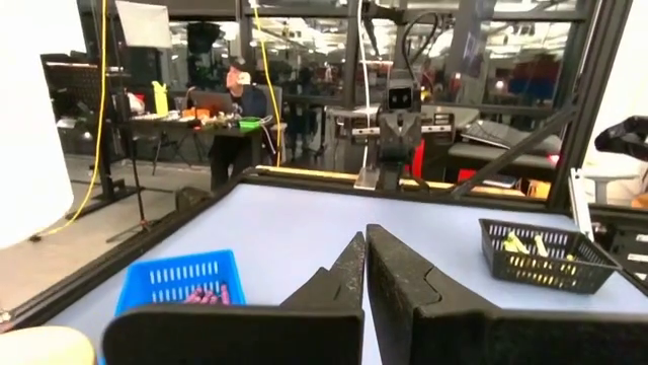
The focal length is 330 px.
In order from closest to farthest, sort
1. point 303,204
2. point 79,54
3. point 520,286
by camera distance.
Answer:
point 520,286
point 303,204
point 79,54

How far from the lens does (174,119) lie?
2259 millimetres

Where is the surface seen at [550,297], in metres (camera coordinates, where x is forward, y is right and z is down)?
(0.431, 0.297, 0.149)

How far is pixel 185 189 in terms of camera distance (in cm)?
68.5

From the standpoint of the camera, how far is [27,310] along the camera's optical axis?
34.7 cm

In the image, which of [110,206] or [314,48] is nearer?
[110,206]

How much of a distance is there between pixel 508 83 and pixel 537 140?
10.683ft

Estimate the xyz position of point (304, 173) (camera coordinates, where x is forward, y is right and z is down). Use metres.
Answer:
(0.892, -0.061, -0.032)

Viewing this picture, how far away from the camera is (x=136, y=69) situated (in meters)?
3.453

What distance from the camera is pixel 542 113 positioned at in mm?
3408

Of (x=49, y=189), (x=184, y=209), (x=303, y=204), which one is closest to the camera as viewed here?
(x=49, y=189)

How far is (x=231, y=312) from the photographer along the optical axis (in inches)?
1.37

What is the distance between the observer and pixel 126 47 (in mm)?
3359

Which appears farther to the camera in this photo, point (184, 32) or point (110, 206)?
point (184, 32)

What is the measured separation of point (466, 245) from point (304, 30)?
347.6 centimetres

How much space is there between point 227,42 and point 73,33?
1.374m

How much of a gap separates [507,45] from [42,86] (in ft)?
12.875

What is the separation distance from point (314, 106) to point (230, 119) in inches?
58.95

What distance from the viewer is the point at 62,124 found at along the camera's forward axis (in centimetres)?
237.6

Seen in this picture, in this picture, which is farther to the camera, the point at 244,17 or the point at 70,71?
the point at 244,17

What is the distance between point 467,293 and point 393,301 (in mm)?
17

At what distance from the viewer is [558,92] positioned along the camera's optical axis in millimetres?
3332

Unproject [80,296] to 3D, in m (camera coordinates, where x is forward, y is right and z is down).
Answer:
(0.392, -0.298, 0.134)
